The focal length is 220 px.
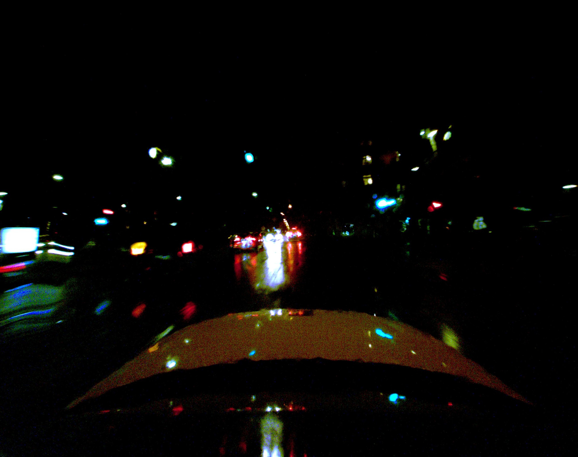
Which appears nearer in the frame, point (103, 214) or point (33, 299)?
point (33, 299)

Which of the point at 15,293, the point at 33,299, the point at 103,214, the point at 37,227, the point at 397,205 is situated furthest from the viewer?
the point at 397,205

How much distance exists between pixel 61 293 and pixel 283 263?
258 inches

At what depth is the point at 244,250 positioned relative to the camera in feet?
53.2

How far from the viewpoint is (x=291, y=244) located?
3285 cm

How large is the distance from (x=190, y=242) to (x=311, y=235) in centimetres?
4569

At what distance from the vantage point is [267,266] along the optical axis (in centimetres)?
832

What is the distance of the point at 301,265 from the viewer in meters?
8.44

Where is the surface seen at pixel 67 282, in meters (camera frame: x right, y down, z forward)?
(-7.53, 1.80, 7.21)

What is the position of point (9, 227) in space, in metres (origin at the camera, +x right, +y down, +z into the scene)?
(-19.13, 0.02, 14.58)

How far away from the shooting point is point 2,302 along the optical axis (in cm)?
464

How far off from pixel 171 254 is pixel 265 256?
456cm

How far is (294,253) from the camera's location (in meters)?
12.2

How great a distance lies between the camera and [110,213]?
41.2 feet

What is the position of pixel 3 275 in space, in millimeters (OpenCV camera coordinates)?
(-6307, 1029, 4705)

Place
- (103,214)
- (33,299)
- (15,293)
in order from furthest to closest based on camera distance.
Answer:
(103,214) → (33,299) → (15,293)

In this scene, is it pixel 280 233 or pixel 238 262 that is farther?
pixel 280 233

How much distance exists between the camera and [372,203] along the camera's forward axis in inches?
1512

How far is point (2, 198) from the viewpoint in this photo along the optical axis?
12131mm

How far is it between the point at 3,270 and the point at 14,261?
0.29 meters

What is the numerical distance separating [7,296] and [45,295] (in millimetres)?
879

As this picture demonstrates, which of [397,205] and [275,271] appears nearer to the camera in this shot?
[275,271]

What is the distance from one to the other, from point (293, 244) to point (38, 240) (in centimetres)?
2530
